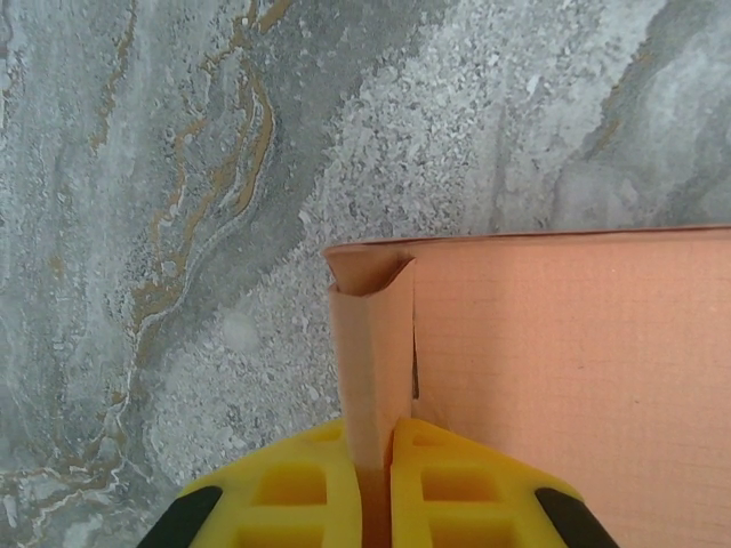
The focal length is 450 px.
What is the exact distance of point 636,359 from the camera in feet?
0.293

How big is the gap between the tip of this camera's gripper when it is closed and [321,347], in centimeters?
3.2

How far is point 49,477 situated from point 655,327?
8.47 inches

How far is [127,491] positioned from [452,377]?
132 millimetres

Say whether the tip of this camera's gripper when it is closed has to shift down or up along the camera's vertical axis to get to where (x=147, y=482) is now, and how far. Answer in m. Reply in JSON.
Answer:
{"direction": "down", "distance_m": 0.037}

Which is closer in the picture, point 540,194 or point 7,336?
point 540,194

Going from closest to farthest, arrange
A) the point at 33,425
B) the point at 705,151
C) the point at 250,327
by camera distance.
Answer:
the point at 705,151 → the point at 250,327 → the point at 33,425

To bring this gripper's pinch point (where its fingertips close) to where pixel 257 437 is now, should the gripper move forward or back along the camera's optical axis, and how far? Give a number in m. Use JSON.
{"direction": "forward", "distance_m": 0.039}

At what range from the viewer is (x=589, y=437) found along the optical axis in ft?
0.315

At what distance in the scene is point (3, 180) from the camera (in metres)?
0.150

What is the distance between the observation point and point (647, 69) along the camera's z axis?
0.080 meters

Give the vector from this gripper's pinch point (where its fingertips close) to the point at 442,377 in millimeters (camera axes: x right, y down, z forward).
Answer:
(15, -11, 12)

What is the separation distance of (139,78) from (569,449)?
14.3cm

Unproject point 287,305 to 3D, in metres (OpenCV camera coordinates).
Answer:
(-0.022, 0.008, 0.118)

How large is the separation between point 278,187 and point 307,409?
0.060 m

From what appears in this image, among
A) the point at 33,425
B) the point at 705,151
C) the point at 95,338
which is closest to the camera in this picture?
the point at 705,151

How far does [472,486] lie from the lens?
7.1 cm

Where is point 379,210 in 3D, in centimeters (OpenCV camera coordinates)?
(0.2, -1.5, 10.4)

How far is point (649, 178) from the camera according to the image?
0.273 feet

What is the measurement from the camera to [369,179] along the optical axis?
0.103 meters

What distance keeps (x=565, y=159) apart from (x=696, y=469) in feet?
0.223

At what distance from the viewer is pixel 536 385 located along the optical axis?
98mm

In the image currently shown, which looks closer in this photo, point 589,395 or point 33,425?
point 589,395

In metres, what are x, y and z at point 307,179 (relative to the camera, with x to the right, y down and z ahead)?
(-0.015, -0.023, 0.109)

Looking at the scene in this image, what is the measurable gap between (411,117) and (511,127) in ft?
0.069

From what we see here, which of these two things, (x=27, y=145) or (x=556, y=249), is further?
(x=27, y=145)

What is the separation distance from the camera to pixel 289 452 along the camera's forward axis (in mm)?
74
